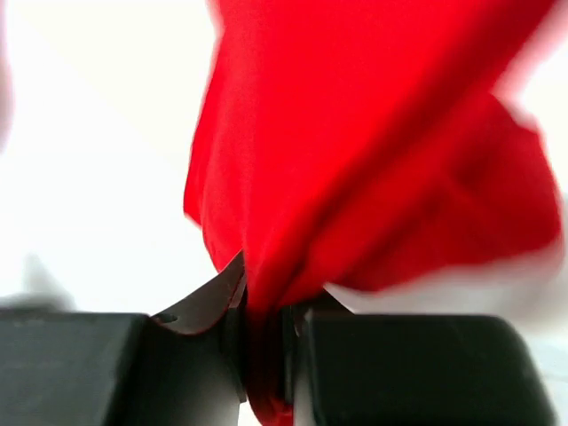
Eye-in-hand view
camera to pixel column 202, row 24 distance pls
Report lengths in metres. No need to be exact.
0.27
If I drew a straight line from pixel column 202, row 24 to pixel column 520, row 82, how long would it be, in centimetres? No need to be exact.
22
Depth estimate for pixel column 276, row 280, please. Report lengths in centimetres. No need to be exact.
10
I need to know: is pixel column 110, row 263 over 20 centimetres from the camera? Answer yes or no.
yes
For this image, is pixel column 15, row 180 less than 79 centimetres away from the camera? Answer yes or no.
yes
